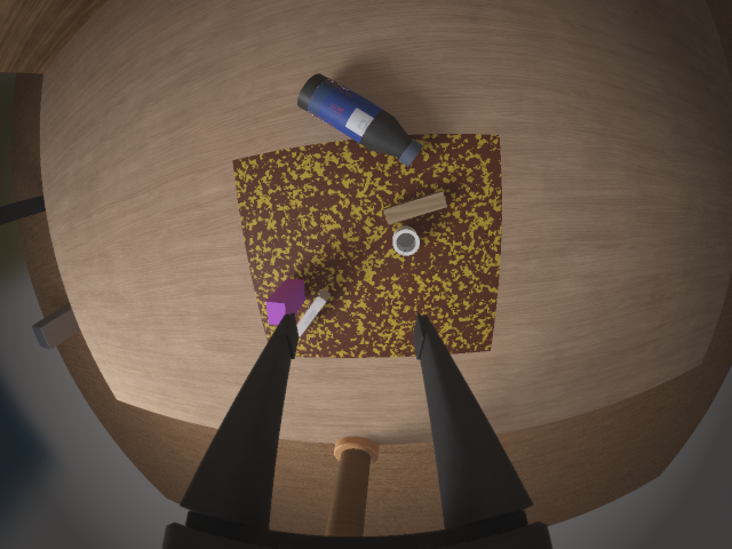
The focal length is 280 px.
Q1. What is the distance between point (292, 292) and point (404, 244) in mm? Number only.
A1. 151

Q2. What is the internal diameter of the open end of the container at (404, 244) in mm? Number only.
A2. 23

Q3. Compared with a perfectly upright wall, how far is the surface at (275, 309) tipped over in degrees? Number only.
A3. 90

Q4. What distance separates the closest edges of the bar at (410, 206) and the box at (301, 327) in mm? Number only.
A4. 125

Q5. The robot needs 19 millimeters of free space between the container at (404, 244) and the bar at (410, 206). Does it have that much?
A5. no

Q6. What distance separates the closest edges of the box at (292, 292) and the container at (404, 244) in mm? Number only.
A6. 132

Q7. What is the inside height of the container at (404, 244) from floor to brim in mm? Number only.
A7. 23

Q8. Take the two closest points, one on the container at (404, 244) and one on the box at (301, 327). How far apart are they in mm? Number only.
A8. 111

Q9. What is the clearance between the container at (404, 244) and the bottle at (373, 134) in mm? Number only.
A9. 72

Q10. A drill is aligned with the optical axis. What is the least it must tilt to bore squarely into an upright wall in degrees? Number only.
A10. 70

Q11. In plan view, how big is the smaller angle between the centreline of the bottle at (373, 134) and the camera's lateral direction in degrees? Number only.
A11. 34

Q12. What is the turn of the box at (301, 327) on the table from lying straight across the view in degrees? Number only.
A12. 54

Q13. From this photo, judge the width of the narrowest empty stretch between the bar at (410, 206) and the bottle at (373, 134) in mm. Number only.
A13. 39

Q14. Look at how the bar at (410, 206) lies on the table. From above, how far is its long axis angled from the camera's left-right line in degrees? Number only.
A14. 19

